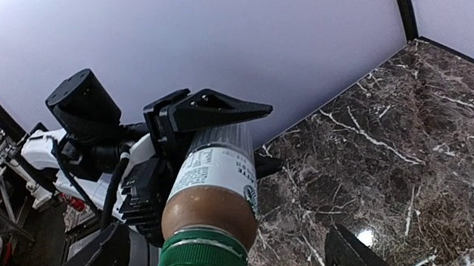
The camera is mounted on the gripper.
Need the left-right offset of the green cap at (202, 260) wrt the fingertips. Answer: left 1.0 centimeters
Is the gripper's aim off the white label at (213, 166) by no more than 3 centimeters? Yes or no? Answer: yes
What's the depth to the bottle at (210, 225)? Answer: around 12.0 centimeters
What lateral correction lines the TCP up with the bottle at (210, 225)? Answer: left 0.8 centimeters
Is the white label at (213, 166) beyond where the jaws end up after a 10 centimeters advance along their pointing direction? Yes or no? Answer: no
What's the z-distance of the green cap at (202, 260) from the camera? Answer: around 9.7 centimeters
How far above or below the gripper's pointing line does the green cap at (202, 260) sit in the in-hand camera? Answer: down 1.2 centimeters
